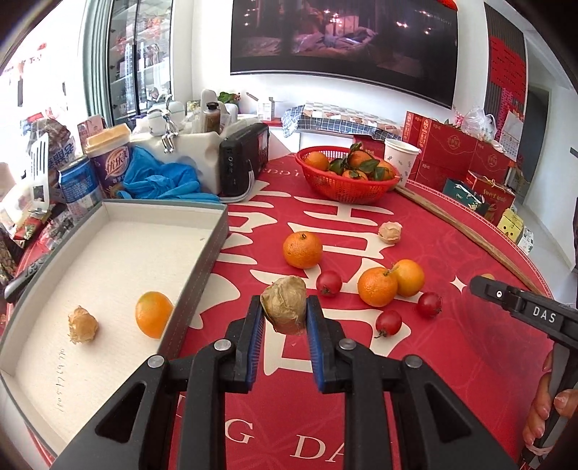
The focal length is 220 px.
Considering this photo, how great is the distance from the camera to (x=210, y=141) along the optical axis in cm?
26.0

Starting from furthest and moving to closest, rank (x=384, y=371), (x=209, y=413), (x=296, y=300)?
(x=296, y=300) > (x=384, y=371) > (x=209, y=413)

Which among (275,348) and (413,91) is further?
(413,91)

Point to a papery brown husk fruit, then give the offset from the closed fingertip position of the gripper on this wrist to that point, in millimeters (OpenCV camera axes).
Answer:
(284, 309), offset (1, -4, -23)

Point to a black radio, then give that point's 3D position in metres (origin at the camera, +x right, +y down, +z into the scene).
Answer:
[246, 163], at (-0.051, -0.114, 0.285)

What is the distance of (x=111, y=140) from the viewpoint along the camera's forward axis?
216 millimetres

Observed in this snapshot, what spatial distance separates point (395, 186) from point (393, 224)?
0.170 metres

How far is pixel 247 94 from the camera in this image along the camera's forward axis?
1461 millimetres

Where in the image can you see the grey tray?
[202,268]

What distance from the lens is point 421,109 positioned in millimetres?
1309

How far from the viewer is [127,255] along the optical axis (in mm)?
209

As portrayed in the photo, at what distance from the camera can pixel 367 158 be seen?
0.935 ft

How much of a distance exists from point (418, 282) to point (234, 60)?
77.06 inches

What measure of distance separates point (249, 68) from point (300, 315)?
1920mm

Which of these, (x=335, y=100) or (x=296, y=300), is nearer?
(x=296, y=300)

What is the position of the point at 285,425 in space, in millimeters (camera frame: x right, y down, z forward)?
(2, 113, 108)

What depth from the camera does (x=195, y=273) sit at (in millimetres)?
164

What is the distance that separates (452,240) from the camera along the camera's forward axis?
264 millimetres

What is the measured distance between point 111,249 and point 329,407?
280 millimetres

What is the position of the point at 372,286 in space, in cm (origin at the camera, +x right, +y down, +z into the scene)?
(7.3, 3.2, 16.9)
